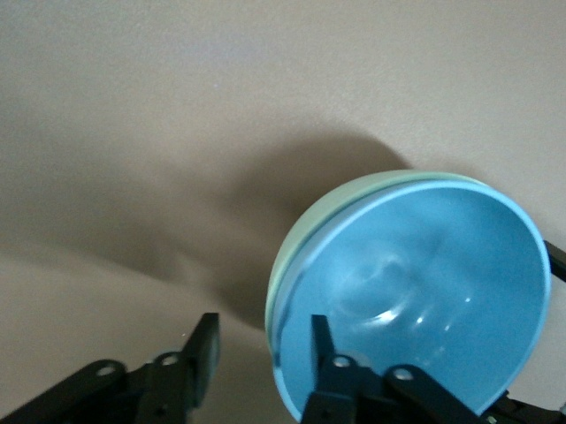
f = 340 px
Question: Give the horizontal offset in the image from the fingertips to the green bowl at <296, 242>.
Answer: right: 1.5 cm

